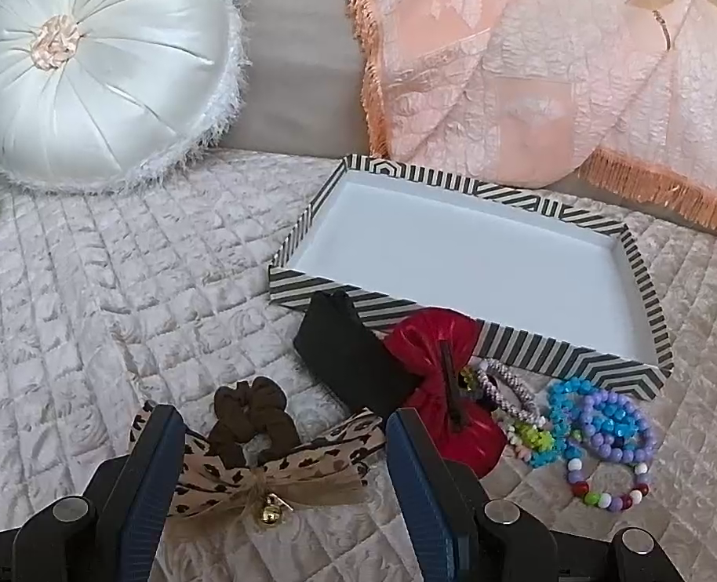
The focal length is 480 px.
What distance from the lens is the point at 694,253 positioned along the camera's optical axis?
53.6cm

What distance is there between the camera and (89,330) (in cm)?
32.7

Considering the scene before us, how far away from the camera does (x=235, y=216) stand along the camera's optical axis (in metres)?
0.480

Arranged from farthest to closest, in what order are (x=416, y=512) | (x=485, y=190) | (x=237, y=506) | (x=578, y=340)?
(x=485, y=190) → (x=578, y=340) → (x=237, y=506) → (x=416, y=512)

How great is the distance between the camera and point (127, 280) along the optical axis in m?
0.384

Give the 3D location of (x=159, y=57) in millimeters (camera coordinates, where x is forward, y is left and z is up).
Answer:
(450, 206, 257)

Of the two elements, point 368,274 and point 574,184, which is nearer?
point 368,274

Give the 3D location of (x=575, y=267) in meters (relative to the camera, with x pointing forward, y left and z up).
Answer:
(0.462, -0.224, 0.024)

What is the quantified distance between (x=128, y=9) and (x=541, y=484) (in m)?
0.593

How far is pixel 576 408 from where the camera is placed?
31.4 centimetres

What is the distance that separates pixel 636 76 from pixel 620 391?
0.401 metres

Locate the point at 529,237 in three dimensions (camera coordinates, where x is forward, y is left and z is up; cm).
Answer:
(49.4, -18.3, 5.7)

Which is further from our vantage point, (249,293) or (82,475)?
(249,293)

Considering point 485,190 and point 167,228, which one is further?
point 485,190

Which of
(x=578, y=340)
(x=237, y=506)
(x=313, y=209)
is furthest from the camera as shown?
(x=313, y=209)

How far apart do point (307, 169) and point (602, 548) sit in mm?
561

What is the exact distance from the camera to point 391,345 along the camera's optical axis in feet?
0.962

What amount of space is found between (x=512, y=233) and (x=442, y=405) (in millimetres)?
284

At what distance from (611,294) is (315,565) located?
1.221 feet

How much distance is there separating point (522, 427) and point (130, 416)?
0.822 ft

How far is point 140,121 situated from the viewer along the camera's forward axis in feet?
1.515

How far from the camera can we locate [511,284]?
427 millimetres

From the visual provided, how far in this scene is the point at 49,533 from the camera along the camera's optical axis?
2.36 inches
